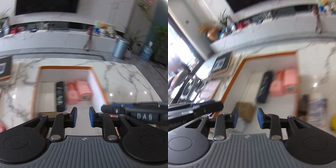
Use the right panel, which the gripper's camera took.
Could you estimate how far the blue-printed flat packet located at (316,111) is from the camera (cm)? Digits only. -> 19.7
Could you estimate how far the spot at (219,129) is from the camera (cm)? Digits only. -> 6.6
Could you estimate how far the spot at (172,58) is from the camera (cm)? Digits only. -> 120.6
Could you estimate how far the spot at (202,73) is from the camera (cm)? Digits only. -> 194.0
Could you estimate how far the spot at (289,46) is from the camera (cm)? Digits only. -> 49.7
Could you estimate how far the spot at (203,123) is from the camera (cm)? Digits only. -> 7.1
